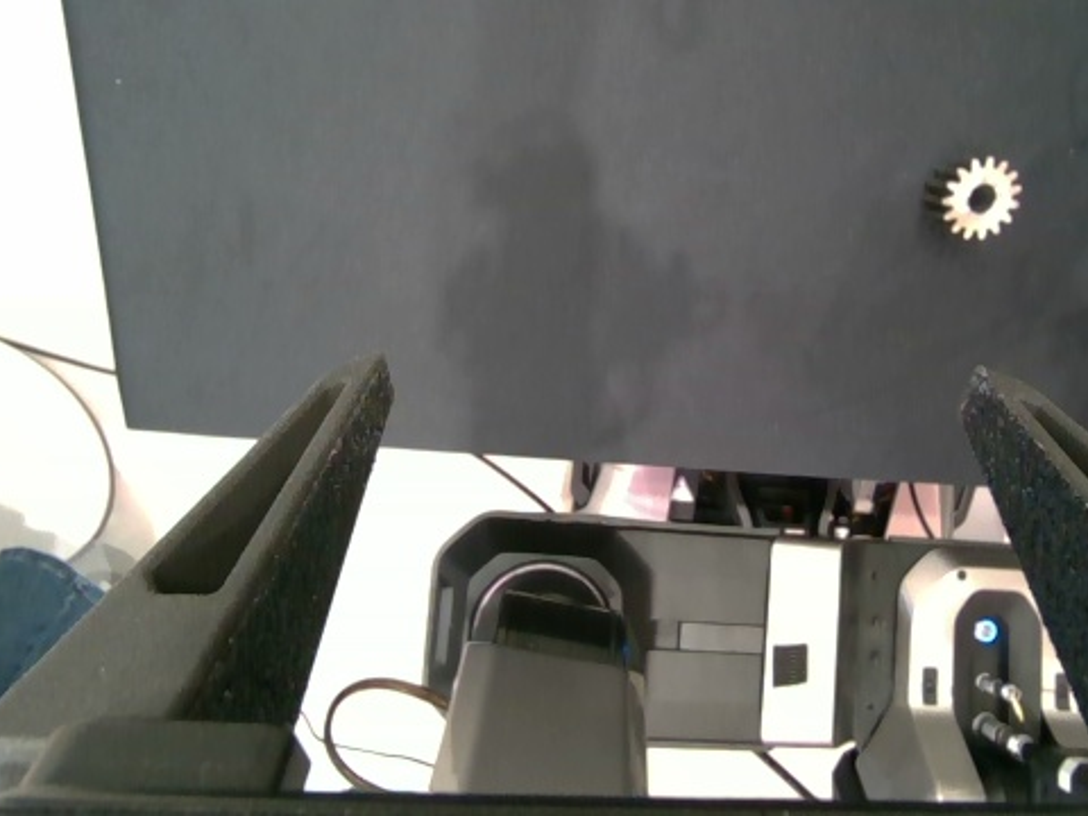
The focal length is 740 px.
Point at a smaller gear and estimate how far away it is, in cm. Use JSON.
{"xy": [971, 193], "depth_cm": 38.6}
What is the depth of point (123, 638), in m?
0.070
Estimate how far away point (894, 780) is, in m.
0.514
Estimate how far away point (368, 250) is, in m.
0.394
